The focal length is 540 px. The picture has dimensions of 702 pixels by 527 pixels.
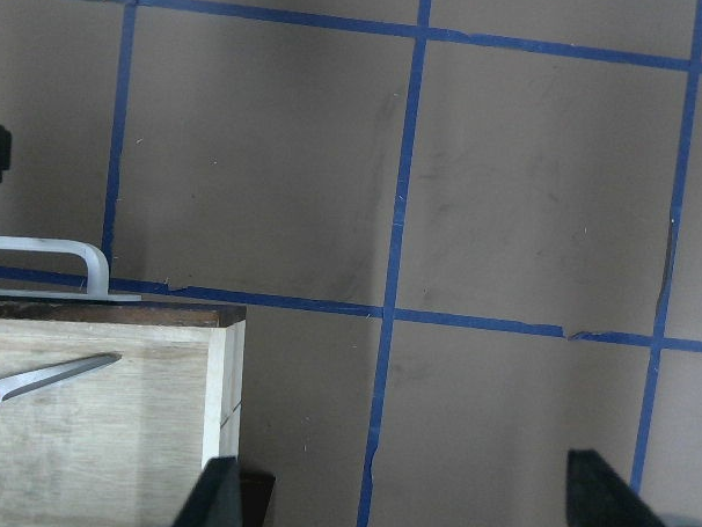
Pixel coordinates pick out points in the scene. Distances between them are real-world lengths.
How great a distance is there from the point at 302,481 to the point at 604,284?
0.315m

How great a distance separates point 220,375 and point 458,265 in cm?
23.9

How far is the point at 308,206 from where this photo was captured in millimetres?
458

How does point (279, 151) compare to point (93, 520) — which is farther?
point (279, 151)

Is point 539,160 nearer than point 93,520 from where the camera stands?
No

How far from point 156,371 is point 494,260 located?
0.283 metres

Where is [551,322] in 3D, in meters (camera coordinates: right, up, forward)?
(0.175, -0.051, 0.465)

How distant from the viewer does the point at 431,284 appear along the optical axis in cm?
46.3

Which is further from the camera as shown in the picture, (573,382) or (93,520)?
(573,382)

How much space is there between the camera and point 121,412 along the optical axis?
0.343 metres

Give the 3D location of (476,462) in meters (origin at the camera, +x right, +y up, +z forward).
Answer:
(0.111, -0.176, 0.472)

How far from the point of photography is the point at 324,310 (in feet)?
1.520

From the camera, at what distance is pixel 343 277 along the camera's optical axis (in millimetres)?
461

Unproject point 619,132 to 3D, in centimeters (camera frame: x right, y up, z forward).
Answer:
(22.9, 11.2, 45.6)

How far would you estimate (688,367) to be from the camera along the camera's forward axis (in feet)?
1.538

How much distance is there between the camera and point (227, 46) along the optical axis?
44.9 centimetres

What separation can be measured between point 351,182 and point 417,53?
120 millimetres

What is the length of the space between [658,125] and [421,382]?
11.82 inches

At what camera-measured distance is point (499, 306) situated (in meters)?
0.464

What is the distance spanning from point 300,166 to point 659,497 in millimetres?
434

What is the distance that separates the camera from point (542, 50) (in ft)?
1.481
